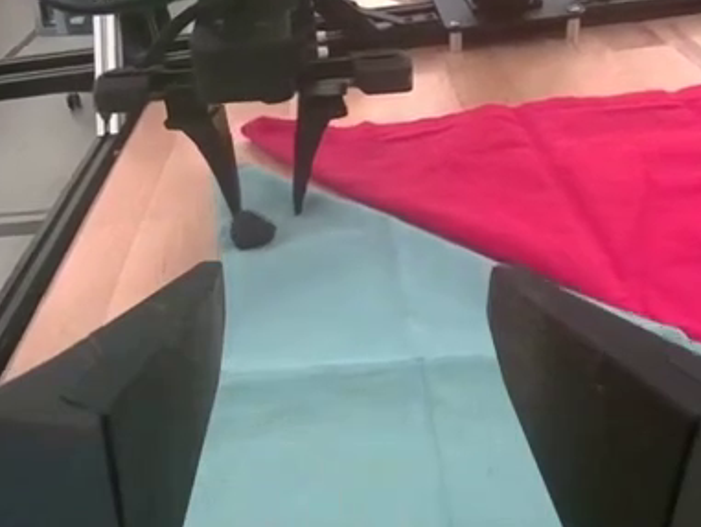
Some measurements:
How far laterally do the gripper fingers have to travel to be aligned with the red cloth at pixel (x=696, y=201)? No need to be exact. Reply in plain English. Should be 0.21 m to the right.
